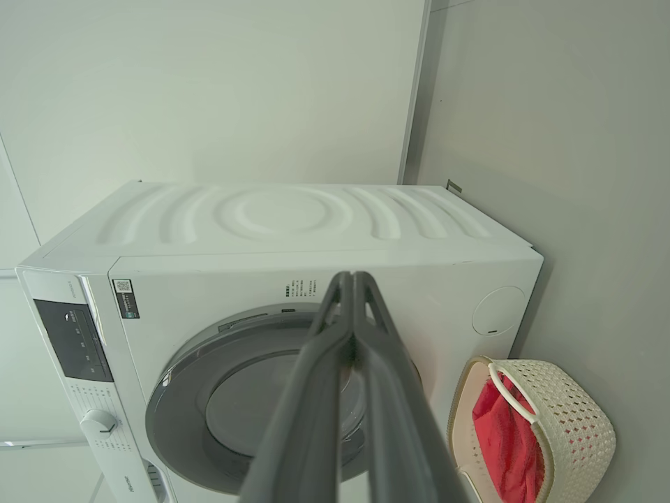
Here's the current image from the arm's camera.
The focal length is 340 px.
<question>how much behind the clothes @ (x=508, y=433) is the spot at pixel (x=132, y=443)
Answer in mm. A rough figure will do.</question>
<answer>The spot at pixel (x=132, y=443) is 102 mm farther back.</answer>
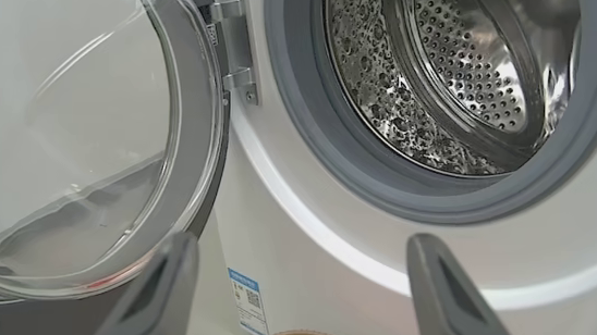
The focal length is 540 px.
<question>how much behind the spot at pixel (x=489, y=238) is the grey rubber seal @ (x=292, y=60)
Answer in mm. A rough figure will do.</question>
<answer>The grey rubber seal @ (x=292, y=60) is 80 mm farther back.</answer>
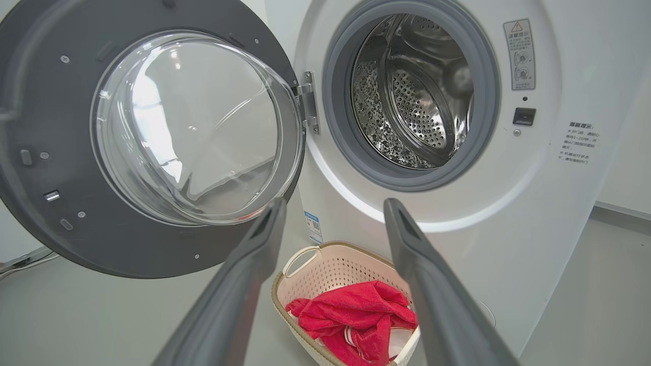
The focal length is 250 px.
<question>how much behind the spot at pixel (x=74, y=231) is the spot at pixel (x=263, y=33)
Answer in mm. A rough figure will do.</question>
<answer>The spot at pixel (x=263, y=33) is 169 mm farther back.</answer>
